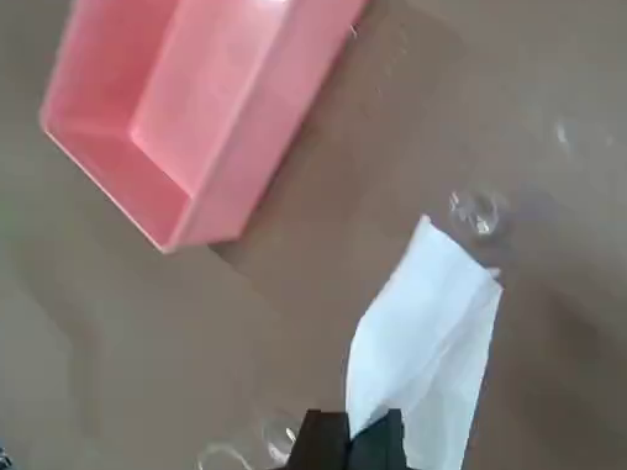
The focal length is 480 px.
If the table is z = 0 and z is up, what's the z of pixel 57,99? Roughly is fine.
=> Its height is 4 in.
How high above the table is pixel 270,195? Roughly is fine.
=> Its height is 0 in.
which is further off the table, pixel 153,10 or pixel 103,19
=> It's pixel 103,19.
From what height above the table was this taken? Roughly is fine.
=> It's 17 in up.
